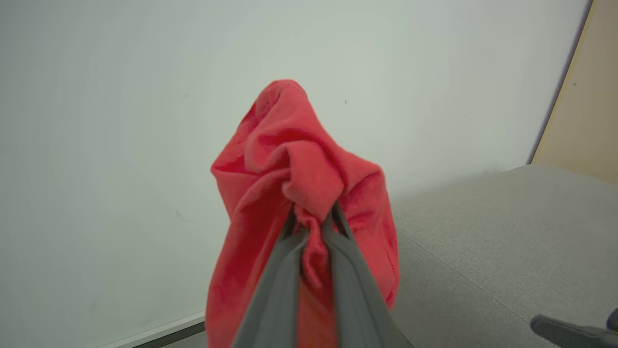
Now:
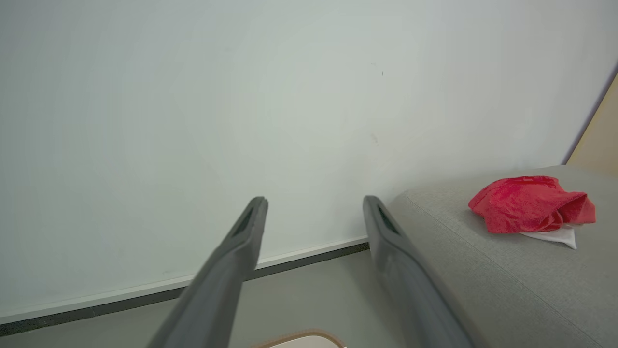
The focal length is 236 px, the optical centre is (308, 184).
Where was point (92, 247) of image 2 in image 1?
[59, 309]
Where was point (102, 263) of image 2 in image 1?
[72, 324]
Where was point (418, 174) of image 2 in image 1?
[392, 190]
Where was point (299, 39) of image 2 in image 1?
[259, 78]
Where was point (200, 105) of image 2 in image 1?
[162, 153]
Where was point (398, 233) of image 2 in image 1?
on the gripper
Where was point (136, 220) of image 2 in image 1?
[104, 276]
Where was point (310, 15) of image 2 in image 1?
[267, 55]
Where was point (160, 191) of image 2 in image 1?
[128, 243]
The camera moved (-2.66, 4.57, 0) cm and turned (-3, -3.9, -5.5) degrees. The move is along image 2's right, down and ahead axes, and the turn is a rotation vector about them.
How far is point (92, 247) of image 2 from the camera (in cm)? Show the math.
Match in image 1: (59, 309)
Lens distortion: too large to triangulate
Estimated depth ≈ 48.6 cm
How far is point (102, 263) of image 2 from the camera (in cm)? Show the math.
Match in image 1: (72, 324)
Lens distortion: too large to triangulate
Estimated depth ≈ 51.0 cm
